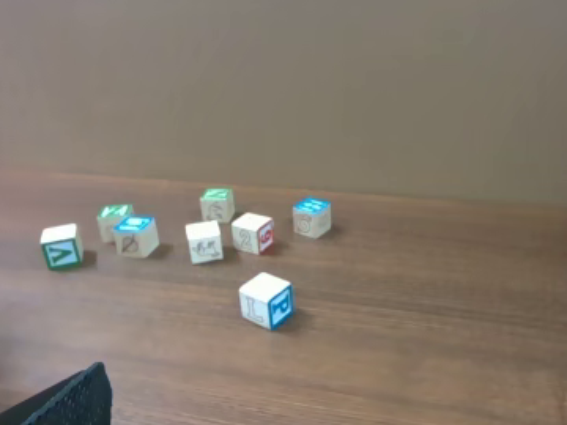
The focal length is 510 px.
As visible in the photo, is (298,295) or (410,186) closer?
(298,295)

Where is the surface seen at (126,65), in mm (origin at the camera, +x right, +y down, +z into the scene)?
(-192, -184, 670)

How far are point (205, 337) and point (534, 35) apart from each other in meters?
0.44

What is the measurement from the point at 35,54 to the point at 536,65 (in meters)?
0.62

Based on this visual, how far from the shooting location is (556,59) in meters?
0.51

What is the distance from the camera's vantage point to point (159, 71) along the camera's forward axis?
660mm

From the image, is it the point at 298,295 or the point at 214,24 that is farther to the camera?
the point at 214,24

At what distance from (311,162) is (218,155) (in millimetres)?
125

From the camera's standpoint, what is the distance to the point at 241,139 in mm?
666

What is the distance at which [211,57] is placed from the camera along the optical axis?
630 millimetres

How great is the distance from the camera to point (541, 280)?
17.25 inches

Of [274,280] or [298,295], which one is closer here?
[274,280]

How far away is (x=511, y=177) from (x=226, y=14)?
0.38 m

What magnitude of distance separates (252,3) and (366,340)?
0.40 m

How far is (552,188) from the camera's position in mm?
567

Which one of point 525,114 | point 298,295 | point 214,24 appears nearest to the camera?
point 298,295

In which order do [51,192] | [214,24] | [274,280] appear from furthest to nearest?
[51,192] > [214,24] > [274,280]

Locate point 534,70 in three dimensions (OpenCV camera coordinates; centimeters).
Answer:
(27.2, -15.5, 51.9)

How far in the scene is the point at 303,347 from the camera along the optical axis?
0.39 meters

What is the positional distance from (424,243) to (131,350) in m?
0.29

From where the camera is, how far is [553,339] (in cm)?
36.8

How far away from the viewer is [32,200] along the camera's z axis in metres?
0.68

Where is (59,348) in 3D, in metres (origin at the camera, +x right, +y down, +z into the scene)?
(-0.167, 0.103, 0.415)
